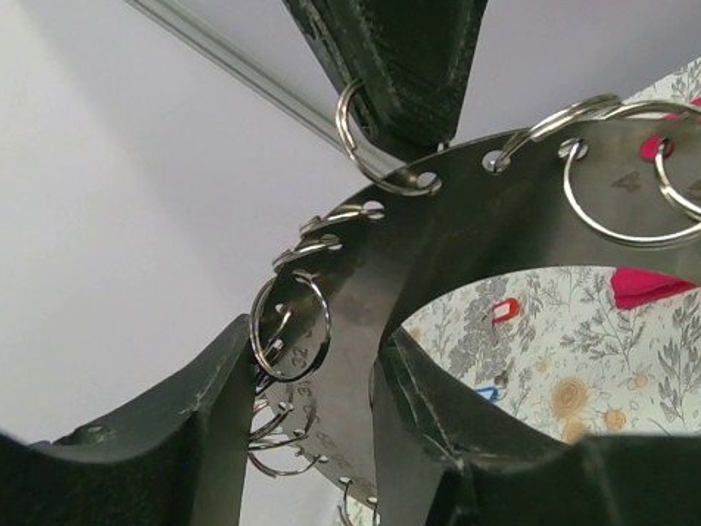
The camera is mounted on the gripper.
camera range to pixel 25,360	61.9 centimeters.
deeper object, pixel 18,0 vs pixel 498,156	Pixel 18,0.
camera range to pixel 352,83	10.0 centimeters.
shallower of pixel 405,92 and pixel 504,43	Pixel 405,92.
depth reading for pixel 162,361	70.0 centimeters.
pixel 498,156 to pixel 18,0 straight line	84.1 centimeters.
